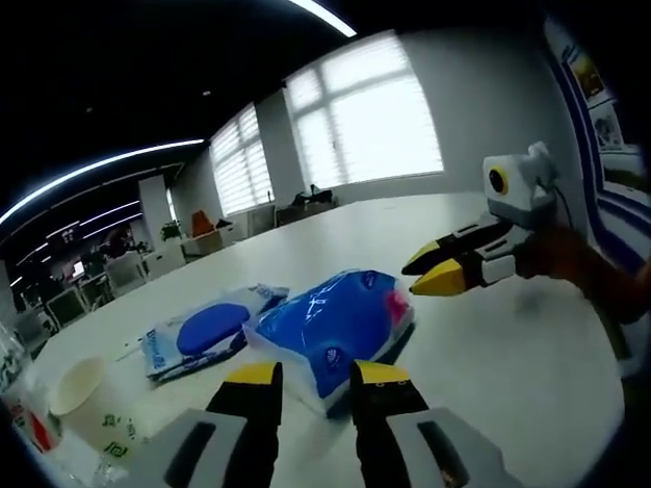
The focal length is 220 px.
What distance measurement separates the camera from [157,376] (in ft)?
0.519

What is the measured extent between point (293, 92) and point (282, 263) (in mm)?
3554

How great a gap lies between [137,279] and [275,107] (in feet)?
11.269

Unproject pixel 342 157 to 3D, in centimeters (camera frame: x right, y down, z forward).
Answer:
(23.6, -119.0, 286.2)

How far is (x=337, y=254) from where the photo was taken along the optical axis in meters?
0.504

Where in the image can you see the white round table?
(513, 350)

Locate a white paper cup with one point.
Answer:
(86, 396)

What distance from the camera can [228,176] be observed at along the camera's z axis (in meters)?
4.532

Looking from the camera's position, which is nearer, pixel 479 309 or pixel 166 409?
pixel 166 409

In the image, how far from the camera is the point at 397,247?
0.470 meters

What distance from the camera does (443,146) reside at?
79.07 inches

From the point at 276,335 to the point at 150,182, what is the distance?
6264 millimetres

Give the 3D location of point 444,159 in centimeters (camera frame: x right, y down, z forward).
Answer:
(130.9, -95.1, 204.9)

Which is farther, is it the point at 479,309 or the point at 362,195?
the point at 362,195

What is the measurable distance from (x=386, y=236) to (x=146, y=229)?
19.494 ft

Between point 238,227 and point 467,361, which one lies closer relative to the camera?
point 467,361

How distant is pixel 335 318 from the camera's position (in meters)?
0.151

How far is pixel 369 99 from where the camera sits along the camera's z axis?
2.332m

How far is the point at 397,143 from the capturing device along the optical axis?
2338mm
